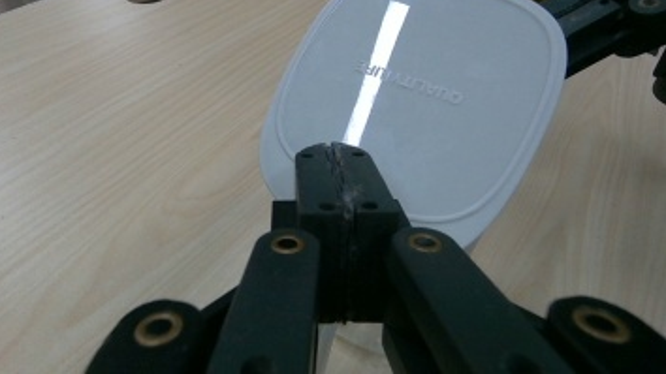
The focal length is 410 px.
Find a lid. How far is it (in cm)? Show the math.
Location: (422, 79)
Endpoints: (288, 67), (542, 131)
Size in the image = sqrt((542 - 288)**2 + (131 - 67)**2) = 262 px
True size ~ 8.6 cm
Distance = focal length * true size / size in the image = 410 * 8.6 / 262 = 13.5 cm
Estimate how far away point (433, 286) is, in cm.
6.1
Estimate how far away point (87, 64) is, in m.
0.36
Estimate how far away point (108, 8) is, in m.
0.44
